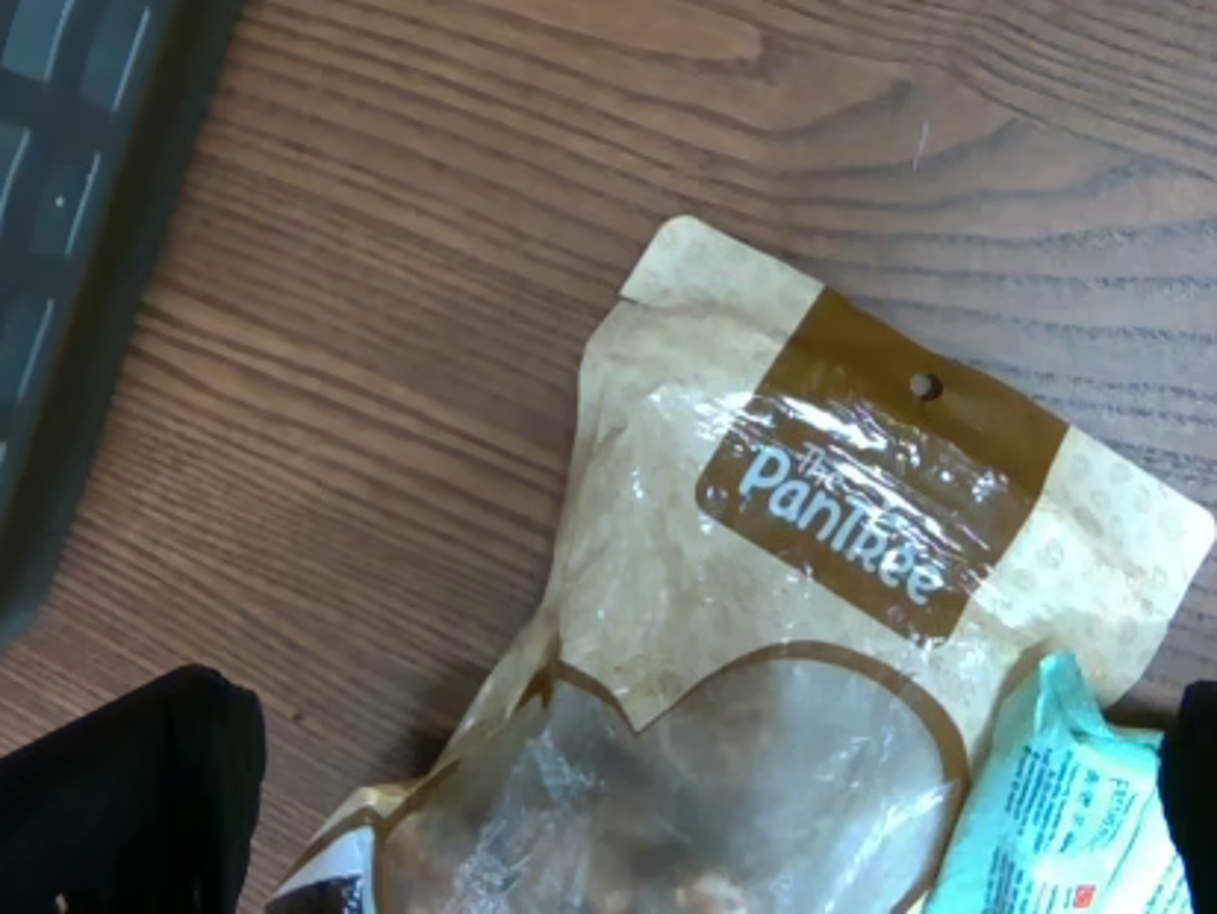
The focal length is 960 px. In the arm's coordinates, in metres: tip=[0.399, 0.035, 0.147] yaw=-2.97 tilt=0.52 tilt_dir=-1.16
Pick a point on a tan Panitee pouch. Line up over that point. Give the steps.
Tan Panitee pouch: at (853, 532)
Where the gripper would land: (770, 555)
Gap right in the picture ≈ 0.019 m
Gap up in the picture ≈ 0.006 m
Picture right, in the arm's axes = (cos(yaw), sin(yaw)) = (cos(-2.97), sin(-2.97)) = (-0.985, -0.171)
Picture up, in the arm's axes = (-sin(yaw), cos(yaw)) = (0.171, -0.985)
Move = gap right × picture right + gap up × picture up = 0.019 × (-0.985, -0.171) + 0.006 × (0.171, -0.985) = (-0.018, -0.009) m
New position = tip + move = (0.399, 0.035) + (-0.018, -0.009) = (0.381, 0.026) m
Distance to move = √((-0.018)² + (-0.009)²) = 0.02012 m
Already lined up (within 0.02 m)? 0.02012 ≥ 0.02, so no
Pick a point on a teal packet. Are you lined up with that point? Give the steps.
Teal packet: at (1062, 844)
Where the gripper would land: (770, 555)
Gap right in the picture ≈ 0.064 m
Gap up in the picture ≈ -0.060 m
Picture right, in the arm's axes = (cos(yaw), sin(yaw)) = (cos(-2.97), sin(-2.97)) = (-0.985, -0.171)
Picture up, in the arm's axes = (-sin(yaw), cos(yaw)) = (0.171, -0.985)
Move = gap right × picture right + gap up × picture up = 0.064 × (-0.985, -0.171) + (-0.060) × (0.171, -0.985) = (-0.073, 0.048) m
New position = tip + move = (0.399, 0.035) + (-0.073, 0.048) = (0.326, 0.083) m
Distance to move = √((-0.073)² + 0.048²) = 0.087 m
Lined up (within 0.02 m)? 0.087 ≥ 0.02, so no
